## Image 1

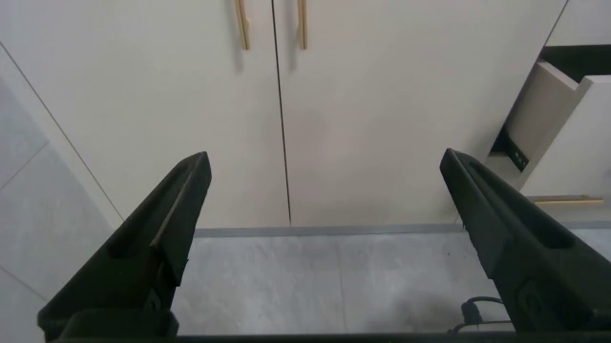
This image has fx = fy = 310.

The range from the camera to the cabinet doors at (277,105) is 20.8 inches.
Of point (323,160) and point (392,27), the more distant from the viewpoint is point (323,160).
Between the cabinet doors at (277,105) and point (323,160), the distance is 6.0 inches.
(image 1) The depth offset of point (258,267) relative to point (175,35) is 13.6 inches.
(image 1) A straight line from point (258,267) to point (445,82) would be 23.2 inches long.
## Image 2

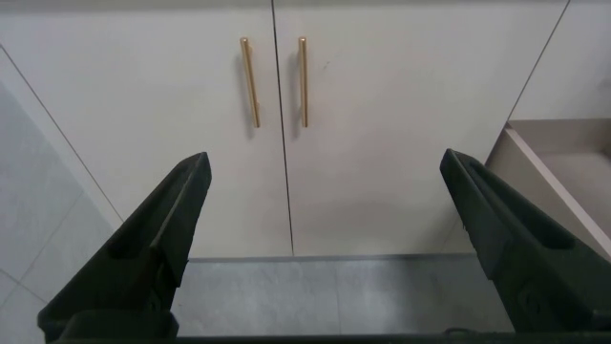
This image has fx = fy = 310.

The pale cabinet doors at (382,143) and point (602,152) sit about 22.9 inches from each other.
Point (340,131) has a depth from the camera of 22.3 inches.
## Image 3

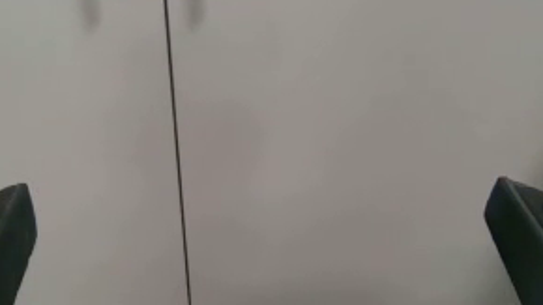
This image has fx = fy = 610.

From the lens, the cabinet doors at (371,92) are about 21.9 inches away.
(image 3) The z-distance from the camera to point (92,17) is 19.2 inches.
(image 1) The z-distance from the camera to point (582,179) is 21.0 inches.
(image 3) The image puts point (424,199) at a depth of 25.2 inches.
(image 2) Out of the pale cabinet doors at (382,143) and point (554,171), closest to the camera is the pale cabinet doors at (382,143).
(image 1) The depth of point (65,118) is 20.9 inches.
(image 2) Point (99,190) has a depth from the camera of 25.5 inches.
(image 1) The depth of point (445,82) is 20.1 inches.
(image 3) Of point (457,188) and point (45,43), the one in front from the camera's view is point (45,43).
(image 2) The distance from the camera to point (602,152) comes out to 29.0 inches.
